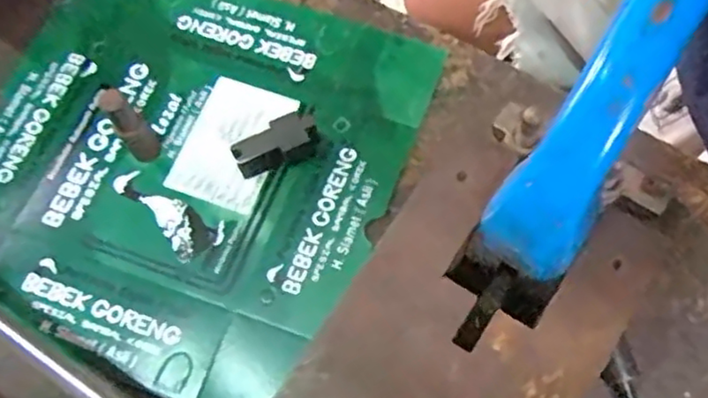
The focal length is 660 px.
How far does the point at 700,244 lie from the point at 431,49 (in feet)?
0.732

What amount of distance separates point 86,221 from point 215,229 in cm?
8.6

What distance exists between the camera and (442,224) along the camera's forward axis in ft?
0.968

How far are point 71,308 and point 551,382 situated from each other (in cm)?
29.9

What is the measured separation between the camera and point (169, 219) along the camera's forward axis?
0.438m

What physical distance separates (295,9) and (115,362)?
0.277 meters

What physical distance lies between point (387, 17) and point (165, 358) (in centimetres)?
28.5

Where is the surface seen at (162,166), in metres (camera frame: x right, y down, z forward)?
(-0.129, -0.022, 0.456)

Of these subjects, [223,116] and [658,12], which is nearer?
[658,12]

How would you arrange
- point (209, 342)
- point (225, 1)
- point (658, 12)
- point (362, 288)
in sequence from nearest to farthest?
1. point (658, 12)
2. point (362, 288)
3. point (209, 342)
4. point (225, 1)

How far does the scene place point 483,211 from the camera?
29.6cm

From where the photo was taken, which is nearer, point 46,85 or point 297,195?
point 297,195

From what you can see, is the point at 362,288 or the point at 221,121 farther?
the point at 221,121

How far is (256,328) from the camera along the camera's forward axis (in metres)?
0.409

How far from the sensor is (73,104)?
1.579ft

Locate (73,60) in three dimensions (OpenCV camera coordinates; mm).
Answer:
(-201, -99, 493)

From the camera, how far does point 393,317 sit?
0.284 meters

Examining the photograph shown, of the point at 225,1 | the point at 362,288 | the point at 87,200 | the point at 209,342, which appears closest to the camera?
the point at 362,288

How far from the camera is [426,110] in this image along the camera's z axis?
0.460 metres

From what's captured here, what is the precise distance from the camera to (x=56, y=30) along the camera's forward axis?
50.4 centimetres

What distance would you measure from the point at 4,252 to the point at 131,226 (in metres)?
0.078

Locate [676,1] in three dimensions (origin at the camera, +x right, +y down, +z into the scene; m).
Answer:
(0.123, -0.075, 0.252)

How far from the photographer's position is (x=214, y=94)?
1.553 ft
